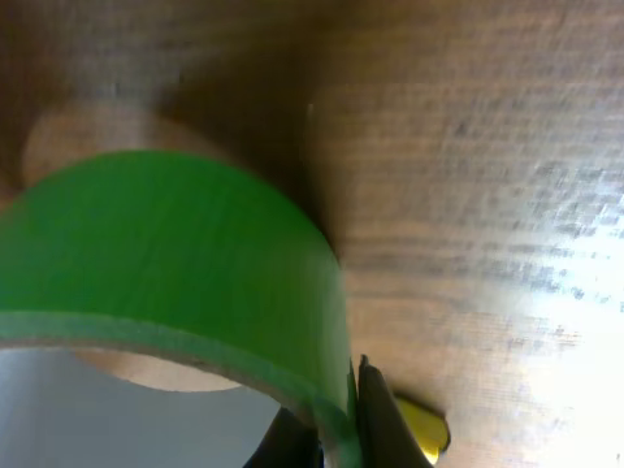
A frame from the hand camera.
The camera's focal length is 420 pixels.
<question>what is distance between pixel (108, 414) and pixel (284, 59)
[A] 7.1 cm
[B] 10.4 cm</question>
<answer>B</answer>
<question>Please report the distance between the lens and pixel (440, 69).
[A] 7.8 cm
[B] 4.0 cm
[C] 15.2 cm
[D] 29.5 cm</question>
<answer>A</answer>
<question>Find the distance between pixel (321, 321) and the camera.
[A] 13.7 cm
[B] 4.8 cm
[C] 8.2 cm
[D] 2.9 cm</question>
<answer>C</answer>
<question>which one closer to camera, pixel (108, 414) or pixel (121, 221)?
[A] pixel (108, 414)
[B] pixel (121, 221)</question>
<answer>B</answer>
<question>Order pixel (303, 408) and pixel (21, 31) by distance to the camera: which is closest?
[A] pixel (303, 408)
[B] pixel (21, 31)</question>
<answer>A</answer>
